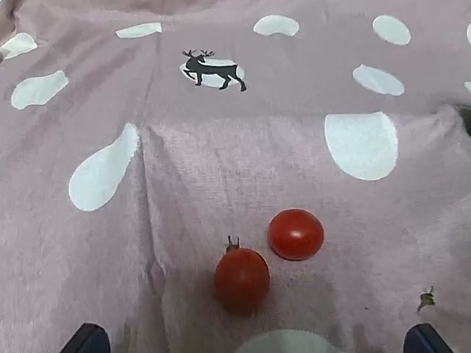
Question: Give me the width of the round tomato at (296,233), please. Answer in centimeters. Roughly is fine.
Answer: approximately 3 cm

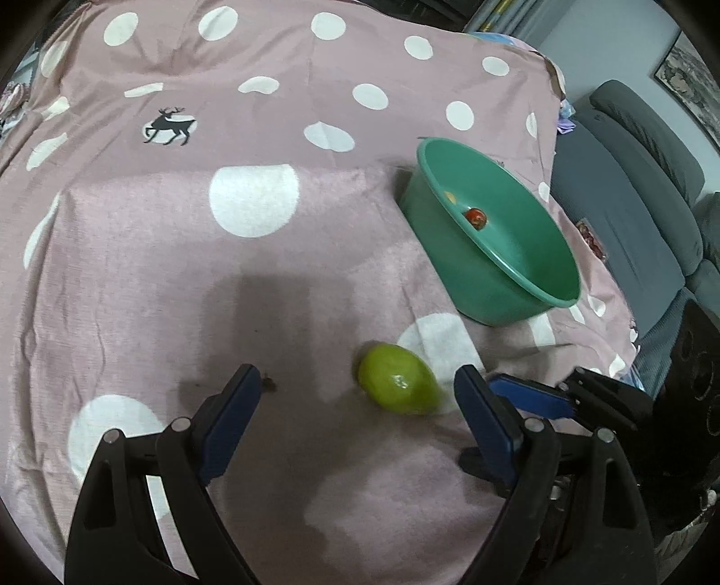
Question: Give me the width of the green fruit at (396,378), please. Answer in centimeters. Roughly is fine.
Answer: approximately 3 cm

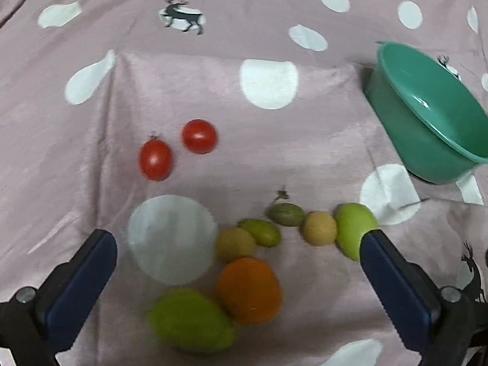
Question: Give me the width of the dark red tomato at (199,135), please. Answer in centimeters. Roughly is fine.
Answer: approximately 3 cm

